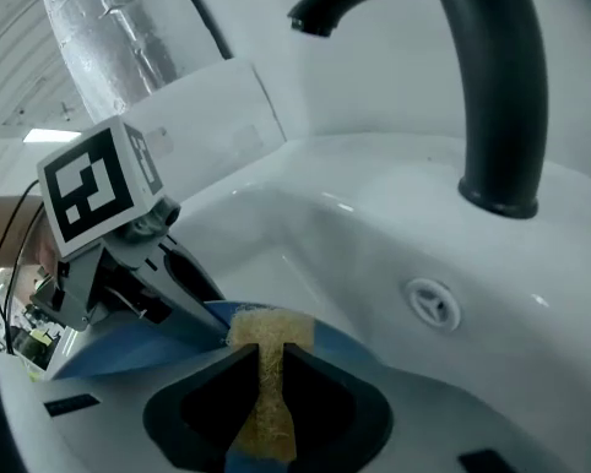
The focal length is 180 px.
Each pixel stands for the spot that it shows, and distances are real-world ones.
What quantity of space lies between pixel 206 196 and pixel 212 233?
0.225 feet

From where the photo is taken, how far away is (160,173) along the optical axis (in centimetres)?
31.7

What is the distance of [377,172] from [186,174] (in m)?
0.364

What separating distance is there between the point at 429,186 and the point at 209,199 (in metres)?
0.265

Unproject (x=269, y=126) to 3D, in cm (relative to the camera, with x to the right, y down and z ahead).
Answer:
(-5.3, -24.6, 38.3)

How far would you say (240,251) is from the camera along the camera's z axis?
10.61 inches

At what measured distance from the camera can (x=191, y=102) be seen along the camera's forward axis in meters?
0.299

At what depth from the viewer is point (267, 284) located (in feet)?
0.756

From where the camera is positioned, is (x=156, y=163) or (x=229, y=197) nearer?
(x=229, y=197)

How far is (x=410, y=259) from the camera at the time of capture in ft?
0.279

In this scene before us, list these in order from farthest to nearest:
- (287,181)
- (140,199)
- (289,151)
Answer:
(289,151) > (287,181) > (140,199)

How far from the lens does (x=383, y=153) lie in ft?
0.524

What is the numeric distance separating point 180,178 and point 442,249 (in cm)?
42.7

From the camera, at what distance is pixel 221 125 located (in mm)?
341

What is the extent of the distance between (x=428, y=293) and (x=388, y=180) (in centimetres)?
8.3

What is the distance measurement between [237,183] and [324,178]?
15.7cm

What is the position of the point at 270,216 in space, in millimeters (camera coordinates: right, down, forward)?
(-35, -29, 258)

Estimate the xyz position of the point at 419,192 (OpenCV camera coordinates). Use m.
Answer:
(0.075, -0.027, 0.102)

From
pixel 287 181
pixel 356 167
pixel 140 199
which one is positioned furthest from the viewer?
pixel 287 181

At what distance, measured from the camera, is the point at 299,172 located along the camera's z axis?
0.213 meters

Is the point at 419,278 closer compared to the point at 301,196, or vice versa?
the point at 419,278

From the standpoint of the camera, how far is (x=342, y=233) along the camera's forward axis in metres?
0.137
